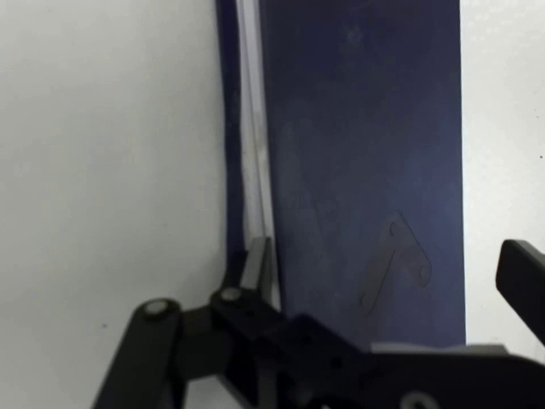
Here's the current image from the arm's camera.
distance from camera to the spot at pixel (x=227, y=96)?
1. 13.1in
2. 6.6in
2
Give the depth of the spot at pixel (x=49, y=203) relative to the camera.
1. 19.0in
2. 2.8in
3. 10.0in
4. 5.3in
4
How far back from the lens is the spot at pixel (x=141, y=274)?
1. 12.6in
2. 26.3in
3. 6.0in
3
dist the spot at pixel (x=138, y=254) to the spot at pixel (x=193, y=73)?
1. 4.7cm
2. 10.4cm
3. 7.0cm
3
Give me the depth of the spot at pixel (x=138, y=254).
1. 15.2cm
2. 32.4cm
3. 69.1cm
1
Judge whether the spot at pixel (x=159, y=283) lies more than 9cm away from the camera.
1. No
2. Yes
2
